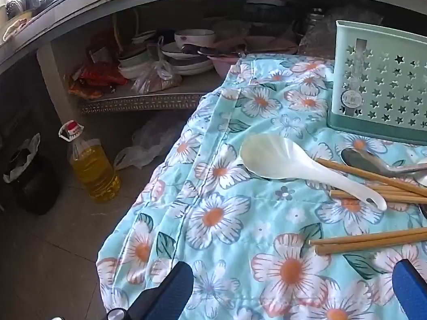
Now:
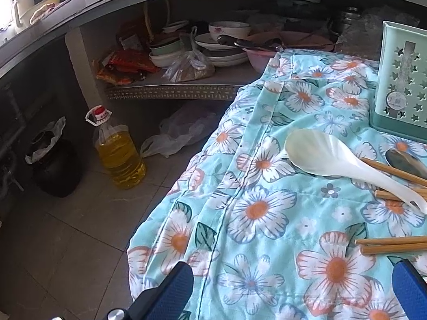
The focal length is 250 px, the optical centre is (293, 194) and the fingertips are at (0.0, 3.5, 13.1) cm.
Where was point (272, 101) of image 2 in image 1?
[228, 109]
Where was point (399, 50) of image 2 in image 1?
[350, 49]
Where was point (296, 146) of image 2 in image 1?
[252, 151]
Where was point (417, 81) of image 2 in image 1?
[371, 78]
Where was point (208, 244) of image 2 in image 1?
[168, 252]
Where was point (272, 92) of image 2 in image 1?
[229, 99]
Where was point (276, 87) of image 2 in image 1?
[232, 94]
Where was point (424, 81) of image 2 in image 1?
[378, 77]
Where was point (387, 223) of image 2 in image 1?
[343, 221]
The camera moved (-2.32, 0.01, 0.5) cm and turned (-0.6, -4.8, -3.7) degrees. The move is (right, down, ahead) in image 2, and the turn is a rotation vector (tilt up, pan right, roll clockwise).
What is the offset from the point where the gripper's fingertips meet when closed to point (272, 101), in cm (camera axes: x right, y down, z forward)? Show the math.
In image 1: (228, 109)
Lens distortion: too large to triangulate
Estimated depth ~ 30.8 cm
Right of the camera ~ -2.8 cm
Down from the camera ~ -12.1 cm
From the fingertips = (right, down, depth) - fingertips = (-2.8, -12.1, 30.8) - (0.0, 3.5, 13.1) = (-2.8, -15.6, 17.7) cm
Between the fingers? no
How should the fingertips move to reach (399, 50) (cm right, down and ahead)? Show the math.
In image 1: (350, 49)
Lens distortion: too large to triangulate
Estimated depth ~ 22.8 cm
Right of the camera ~ 11.8 cm
Down from the camera ~ -16.1 cm
From the fingertips = (right, down, depth) - fingertips = (11.8, -16.1, 22.8) - (0.0, 3.5, 13.1) = (11.8, -19.6, 9.7) cm
Between the fingers? no
